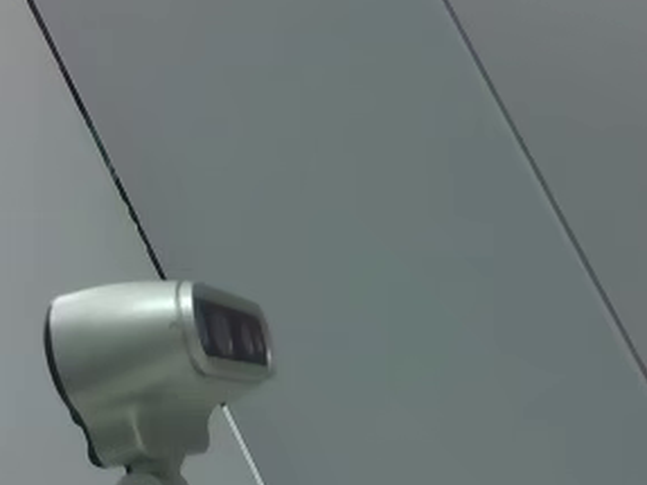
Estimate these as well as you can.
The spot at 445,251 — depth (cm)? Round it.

I'd say 77 centimeters.

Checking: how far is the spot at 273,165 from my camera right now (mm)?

It's roughly 886 millimeters from the lens.

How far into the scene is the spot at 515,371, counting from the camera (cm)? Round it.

It's about 75 centimeters away.

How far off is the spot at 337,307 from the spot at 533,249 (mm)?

Straight line: 189 millimeters.

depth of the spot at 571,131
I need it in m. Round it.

Estimated at 0.68 meters.

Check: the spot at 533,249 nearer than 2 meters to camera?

Yes

